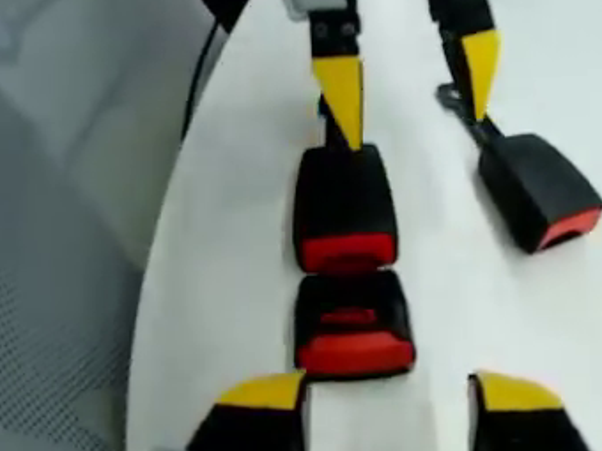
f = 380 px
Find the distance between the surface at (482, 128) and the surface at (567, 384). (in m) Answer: I get 0.171 metres.
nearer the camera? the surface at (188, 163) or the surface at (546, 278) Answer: The surface at (546, 278) is closest.
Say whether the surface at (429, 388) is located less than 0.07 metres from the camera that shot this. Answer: no
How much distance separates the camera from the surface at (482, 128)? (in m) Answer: Estimated at 0.224 metres.
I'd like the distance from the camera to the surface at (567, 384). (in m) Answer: Approximately 0.133 metres.
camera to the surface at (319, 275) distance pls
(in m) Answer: 0.166 metres or so.
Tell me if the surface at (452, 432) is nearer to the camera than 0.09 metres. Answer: no
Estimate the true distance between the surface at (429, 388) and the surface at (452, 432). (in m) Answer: Close to 0.023 metres.
